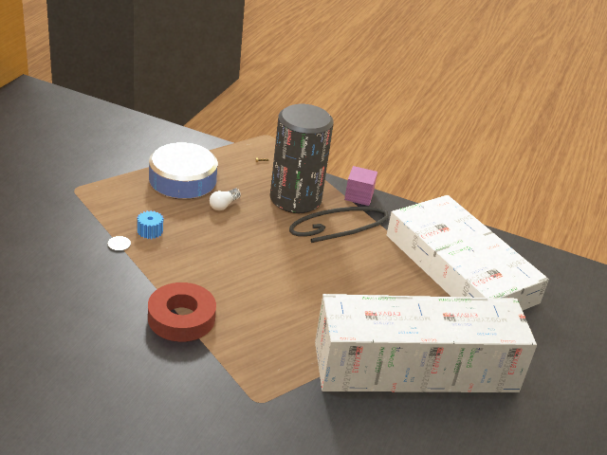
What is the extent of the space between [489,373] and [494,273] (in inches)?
5.84

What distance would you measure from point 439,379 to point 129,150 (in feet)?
1.754

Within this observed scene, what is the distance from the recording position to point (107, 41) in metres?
2.364

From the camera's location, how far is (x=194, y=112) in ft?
9.316

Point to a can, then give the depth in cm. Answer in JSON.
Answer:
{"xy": [182, 171], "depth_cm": 106.4}

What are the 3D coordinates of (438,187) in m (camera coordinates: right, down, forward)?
(0.415, -0.124, 2.676)

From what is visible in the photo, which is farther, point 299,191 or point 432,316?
point 299,191

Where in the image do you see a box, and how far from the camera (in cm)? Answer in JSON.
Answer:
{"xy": [422, 344], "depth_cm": 82.0}

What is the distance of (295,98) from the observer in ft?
9.949

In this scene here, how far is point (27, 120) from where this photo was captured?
1183mm

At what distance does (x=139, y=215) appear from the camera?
100.9 cm

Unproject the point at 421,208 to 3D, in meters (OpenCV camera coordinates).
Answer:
(0.143, -0.023, 1.053)

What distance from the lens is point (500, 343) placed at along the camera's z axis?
830 mm

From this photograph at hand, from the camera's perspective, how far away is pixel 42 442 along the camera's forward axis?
0.763 metres

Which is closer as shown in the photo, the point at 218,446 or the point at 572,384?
the point at 218,446

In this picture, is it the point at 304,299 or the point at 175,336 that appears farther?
the point at 304,299

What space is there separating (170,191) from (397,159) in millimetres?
1784

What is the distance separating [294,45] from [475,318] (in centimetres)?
265.2

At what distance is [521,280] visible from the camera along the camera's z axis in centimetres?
96.1
